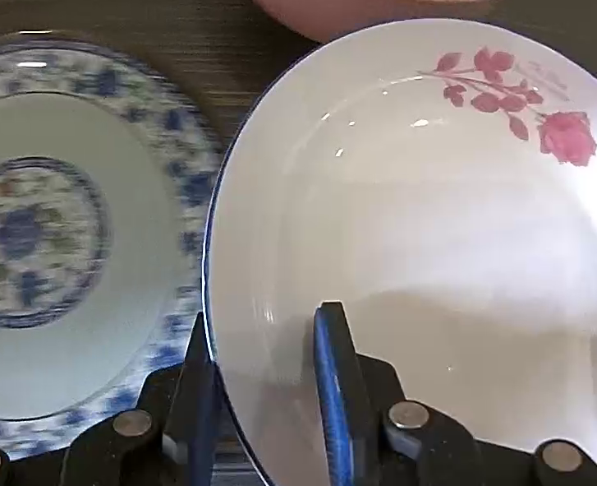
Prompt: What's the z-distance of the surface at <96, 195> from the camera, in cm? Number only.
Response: 20.9

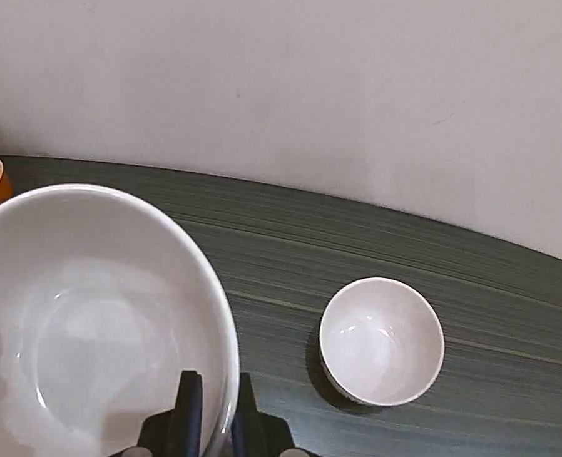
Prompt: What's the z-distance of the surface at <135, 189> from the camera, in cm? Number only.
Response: 45.7

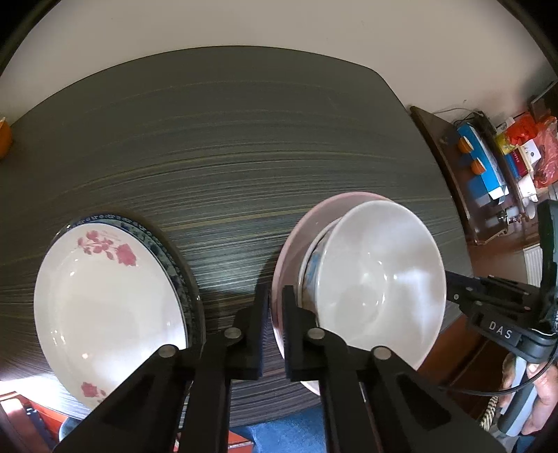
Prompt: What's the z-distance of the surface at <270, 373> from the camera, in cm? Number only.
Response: 17.0

